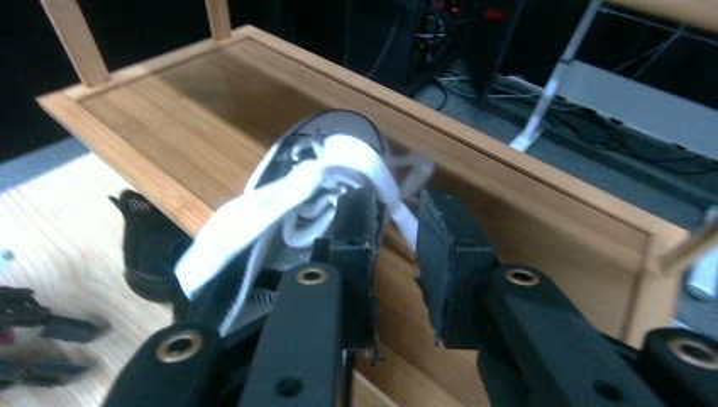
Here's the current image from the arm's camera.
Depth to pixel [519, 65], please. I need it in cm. 185.3cm
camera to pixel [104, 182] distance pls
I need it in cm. 50.1cm
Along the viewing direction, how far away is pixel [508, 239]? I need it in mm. 250mm
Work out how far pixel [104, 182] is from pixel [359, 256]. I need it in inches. 21.8in
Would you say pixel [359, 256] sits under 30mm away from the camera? no
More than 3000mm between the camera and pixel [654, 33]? no
